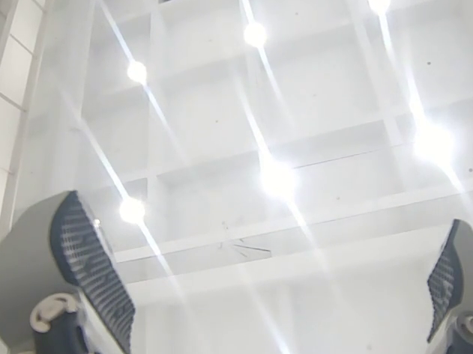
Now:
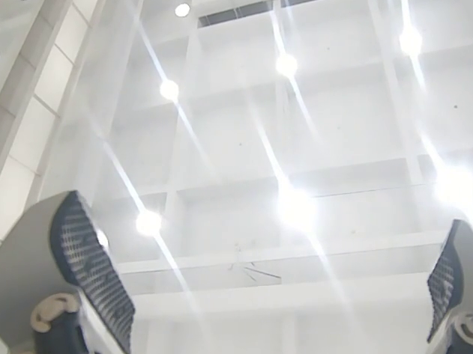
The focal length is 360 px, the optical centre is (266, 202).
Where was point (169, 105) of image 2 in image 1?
[138, 88]
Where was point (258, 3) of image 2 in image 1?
out of view
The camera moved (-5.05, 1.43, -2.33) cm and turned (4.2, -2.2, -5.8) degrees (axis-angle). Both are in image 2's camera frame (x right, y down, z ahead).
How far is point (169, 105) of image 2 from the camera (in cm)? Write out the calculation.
Same point in image 1: (138, 88)
Lens distortion: small
Without the rotation = (138, 88) rotated by (-4.2, 2.2, 5.8) degrees = (166, 106)
Shift in x = 166 - 169 = -3 px, too small to triangulate
Depth by eye: about 792.5 cm
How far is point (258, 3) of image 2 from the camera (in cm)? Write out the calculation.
Same point in image 1: out of view, so can't triangulate
Depth by eye: about 845.6 cm
